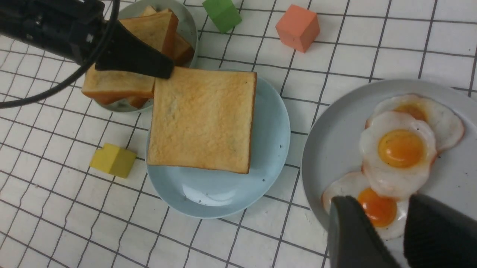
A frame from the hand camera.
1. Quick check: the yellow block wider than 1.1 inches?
Yep.
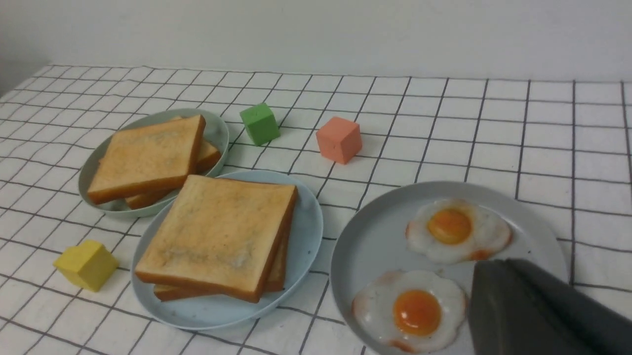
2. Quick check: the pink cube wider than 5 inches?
Nope.
